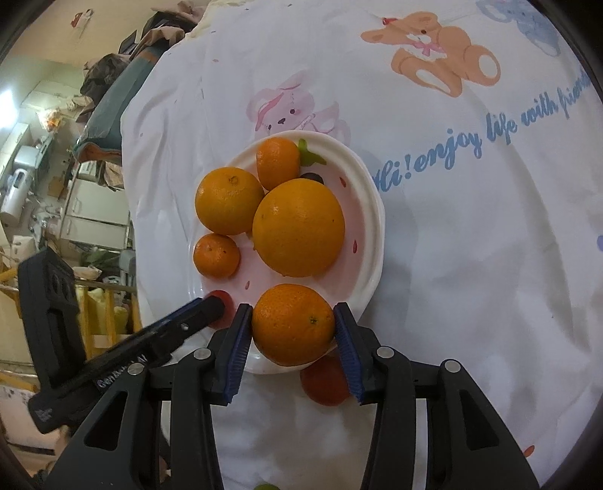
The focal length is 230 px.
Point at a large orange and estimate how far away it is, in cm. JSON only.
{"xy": [298, 222], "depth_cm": 12.9}
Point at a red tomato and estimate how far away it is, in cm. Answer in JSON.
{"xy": [323, 380], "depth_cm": 13.1}
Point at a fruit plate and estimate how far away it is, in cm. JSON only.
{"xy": [350, 281], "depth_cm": 14.1}
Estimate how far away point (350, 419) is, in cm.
12.6
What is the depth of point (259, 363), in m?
0.153
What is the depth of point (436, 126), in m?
0.114
